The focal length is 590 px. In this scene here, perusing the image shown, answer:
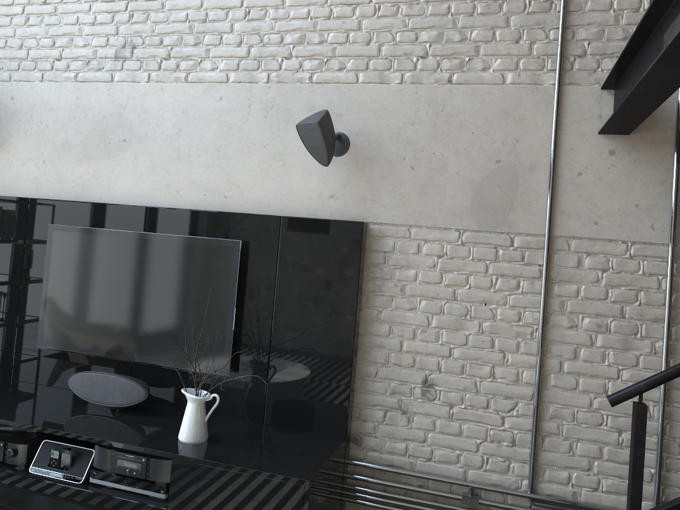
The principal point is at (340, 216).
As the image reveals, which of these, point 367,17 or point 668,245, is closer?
point 668,245

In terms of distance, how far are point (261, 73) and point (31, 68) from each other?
1.69 metres

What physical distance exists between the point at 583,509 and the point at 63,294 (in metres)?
3.13

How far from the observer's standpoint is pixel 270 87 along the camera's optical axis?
137 inches

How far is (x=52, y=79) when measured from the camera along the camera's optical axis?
155 inches

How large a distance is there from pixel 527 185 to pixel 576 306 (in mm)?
660

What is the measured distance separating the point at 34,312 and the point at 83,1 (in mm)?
2059

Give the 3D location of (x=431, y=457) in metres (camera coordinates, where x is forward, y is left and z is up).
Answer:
(3.12, -0.49, -1.28)

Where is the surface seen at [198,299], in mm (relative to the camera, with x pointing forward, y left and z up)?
(3366, 808, -476)

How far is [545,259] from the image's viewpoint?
300cm

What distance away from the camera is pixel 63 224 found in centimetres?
372

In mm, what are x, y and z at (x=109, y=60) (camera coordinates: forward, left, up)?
(3817, 1495, 1014)

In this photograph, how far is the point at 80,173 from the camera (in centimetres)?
382

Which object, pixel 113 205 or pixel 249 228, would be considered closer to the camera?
pixel 249 228

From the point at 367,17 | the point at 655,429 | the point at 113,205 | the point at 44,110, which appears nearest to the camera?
the point at 655,429

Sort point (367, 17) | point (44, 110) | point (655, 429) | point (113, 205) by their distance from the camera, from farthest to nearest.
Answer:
1. point (44, 110)
2. point (113, 205)
3. point (367, 17)
4. point (655, 429)

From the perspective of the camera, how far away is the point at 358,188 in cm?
331

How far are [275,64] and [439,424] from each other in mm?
2237

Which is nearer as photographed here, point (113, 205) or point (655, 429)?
point (655, 429)

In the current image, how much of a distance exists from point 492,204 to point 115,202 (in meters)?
2.32

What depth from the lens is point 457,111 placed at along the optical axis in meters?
3.19

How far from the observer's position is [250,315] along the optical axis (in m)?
3.35

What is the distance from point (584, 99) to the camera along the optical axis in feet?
9.89
